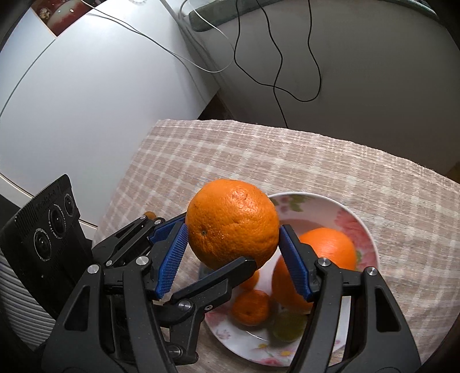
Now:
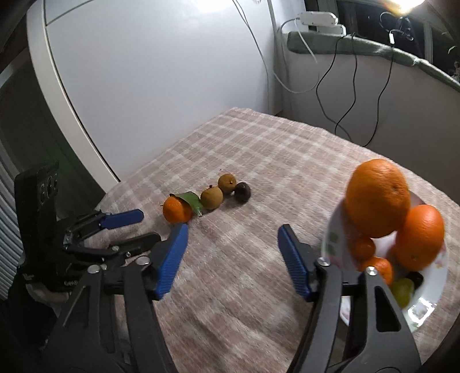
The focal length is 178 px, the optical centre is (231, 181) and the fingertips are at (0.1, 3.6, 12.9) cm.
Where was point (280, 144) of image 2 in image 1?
[188, 159]
